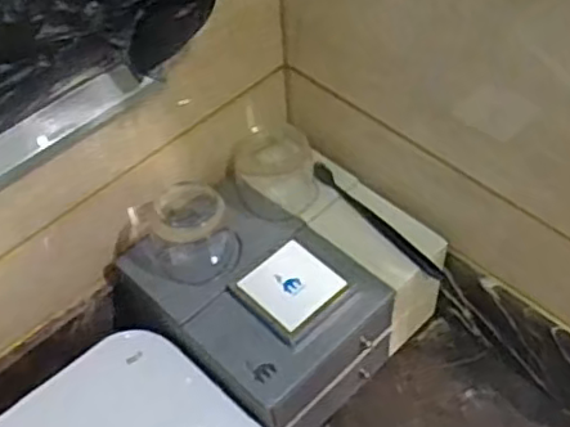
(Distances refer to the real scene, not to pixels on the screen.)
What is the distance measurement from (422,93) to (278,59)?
0.625 ft

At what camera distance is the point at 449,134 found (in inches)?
26.87

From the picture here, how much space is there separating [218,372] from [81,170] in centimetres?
22.5

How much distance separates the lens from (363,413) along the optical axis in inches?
31.03

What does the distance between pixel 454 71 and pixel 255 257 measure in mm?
277

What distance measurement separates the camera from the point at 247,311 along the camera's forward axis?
723 mm

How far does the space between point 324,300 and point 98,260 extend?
9.36 inches

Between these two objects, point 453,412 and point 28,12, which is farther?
point 453,412

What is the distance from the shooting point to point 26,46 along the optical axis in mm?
516

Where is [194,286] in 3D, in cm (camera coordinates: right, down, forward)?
(-8.9, 7.2, 74.4)

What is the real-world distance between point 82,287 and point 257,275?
18.7 centimetres

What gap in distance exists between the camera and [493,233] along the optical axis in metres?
0.72

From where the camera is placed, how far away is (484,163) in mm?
675

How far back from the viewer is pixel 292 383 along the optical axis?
26.63 inches

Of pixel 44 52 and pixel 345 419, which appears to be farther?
pixel 345 419

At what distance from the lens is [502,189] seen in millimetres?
680

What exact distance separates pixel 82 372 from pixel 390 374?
325 millimetres

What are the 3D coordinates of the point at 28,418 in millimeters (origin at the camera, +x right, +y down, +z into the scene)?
(-239, 191, 698)

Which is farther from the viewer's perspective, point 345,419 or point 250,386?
point 345,419

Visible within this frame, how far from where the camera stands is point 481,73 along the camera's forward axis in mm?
609

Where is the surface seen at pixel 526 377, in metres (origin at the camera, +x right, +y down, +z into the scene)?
(0.254, 0.172, 0.796)

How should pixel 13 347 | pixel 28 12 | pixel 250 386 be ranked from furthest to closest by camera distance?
1. pixel 13 347
2. pixel 250 386
3. pixel 28 12

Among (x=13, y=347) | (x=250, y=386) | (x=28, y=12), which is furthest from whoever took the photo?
(x=13, y=347)
